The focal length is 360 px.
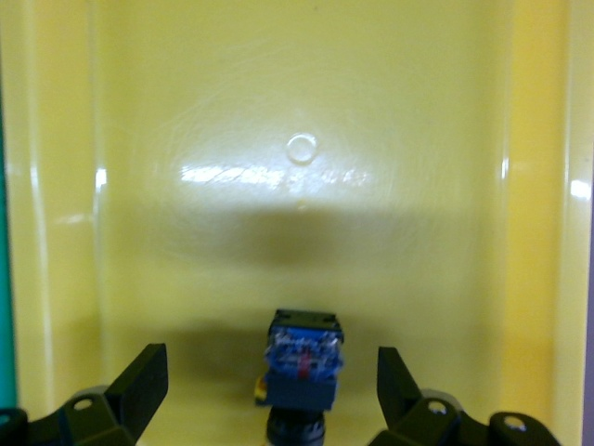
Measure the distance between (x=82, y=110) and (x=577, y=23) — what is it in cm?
23.7

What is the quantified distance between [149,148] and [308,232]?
94 millimetres

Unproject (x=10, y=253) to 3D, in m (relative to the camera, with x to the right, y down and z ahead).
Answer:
(-0.130, 0.013, 0.161)

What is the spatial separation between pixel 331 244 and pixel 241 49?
0.111 m

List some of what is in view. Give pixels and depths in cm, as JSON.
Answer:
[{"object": "yellow tray floor", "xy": [305, 111], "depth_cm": 18.6}, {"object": "button", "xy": [302, 367], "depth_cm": 16.9}]

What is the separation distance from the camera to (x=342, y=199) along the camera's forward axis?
0.189 metres

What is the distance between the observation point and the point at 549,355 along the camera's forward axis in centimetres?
17.5

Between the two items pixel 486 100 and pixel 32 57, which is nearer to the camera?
pixel 32 57

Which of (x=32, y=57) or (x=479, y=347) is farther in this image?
(x=479, y=347)

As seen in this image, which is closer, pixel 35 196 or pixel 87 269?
pixel 35 196

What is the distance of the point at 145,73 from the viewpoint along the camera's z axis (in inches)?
7.23

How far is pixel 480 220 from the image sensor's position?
0.192m

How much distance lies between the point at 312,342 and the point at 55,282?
0.124m

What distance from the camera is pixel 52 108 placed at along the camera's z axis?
16.4 centimetres

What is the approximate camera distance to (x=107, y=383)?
0.191m

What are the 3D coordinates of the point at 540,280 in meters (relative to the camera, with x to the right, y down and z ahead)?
(0.120, 0.028, 0.177)

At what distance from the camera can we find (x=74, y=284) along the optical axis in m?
0.176

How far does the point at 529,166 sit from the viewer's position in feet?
0.588
